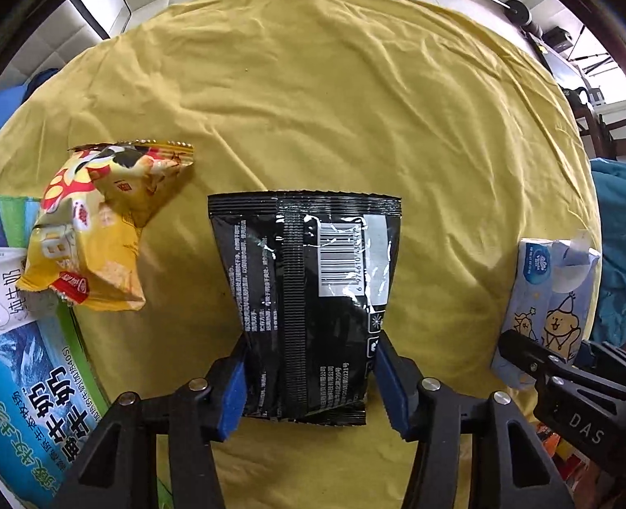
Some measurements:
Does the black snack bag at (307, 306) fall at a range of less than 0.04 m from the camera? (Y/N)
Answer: N.
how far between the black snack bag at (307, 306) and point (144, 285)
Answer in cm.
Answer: Approximately 8.1 cm.
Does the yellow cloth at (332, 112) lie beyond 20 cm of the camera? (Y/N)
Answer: N.
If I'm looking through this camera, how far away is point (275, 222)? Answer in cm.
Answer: Approximately 8.3 cm.
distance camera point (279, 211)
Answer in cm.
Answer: Approximately 8.3 cm.
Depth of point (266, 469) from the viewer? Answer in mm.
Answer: Approximately 112 mm.
